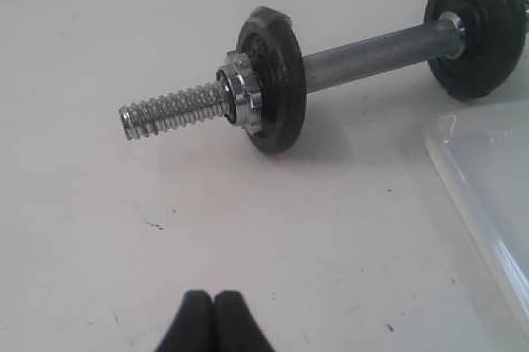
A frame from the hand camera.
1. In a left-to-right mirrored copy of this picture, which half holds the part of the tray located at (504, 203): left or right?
left
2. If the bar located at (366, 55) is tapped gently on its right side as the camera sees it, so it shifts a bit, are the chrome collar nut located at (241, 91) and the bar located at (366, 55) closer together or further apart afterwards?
closer together
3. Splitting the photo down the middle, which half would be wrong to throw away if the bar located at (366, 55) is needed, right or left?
right
